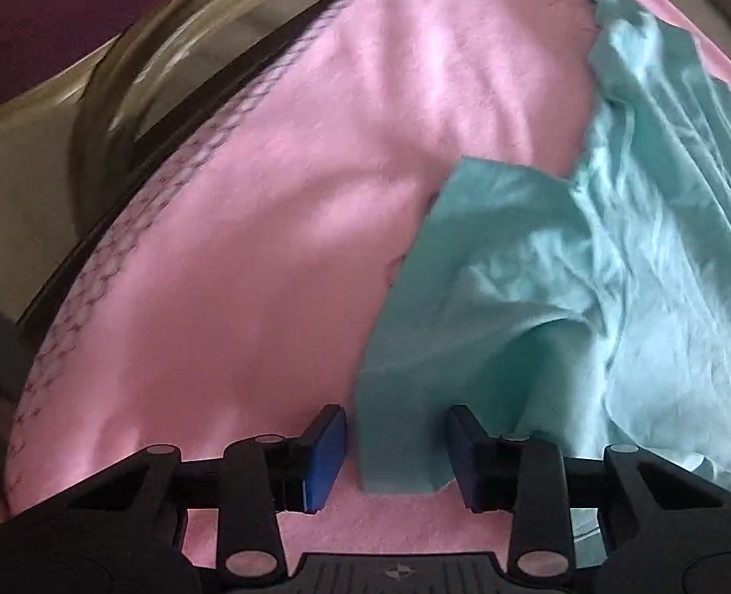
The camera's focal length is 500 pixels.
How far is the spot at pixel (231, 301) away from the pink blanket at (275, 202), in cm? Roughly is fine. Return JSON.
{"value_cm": 4}
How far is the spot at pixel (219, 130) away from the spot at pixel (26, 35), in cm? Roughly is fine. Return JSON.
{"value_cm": 9}
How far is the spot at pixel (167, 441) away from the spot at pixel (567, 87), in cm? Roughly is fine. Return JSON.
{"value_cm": 27}
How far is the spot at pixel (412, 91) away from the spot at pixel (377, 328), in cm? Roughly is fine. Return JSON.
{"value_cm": 12}
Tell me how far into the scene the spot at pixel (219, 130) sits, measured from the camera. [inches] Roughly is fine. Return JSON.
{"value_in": 7}
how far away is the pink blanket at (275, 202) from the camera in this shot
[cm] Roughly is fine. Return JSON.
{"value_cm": 18}
